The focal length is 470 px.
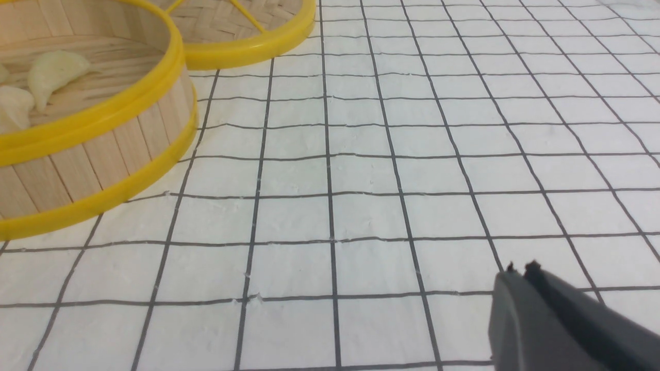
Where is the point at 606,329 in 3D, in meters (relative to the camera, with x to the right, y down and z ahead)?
(0.051, 0.026, 0.089)

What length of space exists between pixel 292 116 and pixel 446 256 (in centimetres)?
17.7

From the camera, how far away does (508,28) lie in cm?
50.5

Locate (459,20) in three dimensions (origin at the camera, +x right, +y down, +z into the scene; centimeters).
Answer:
(13.2, -19.3, 51.9)

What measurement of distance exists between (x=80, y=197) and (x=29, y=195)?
0.085ft

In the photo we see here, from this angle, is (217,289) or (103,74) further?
(103,74)

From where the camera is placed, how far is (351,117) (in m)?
0.380

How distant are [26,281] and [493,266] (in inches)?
10.30

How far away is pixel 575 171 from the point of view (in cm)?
33.3

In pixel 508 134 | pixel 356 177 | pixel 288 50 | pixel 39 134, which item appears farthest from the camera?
pixel 288 50

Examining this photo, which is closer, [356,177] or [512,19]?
[356,177]

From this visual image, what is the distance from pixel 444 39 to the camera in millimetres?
484

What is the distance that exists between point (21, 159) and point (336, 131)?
8.06 inches

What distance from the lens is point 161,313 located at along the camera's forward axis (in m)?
0.246

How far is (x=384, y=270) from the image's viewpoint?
0.877ft

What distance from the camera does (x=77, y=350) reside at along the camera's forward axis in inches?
9.04

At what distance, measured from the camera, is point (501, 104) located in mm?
397

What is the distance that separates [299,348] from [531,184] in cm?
19.6

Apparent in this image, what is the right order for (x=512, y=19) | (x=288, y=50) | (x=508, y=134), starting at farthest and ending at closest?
(x=512, y=19), (x=288, y=50), (x=508, y=134)

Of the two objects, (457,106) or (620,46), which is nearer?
(457,106)

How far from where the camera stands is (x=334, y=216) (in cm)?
29.8

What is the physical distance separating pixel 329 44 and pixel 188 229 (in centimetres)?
26.6

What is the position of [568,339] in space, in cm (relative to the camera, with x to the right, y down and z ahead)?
(4.1, 2.6, 8.3)
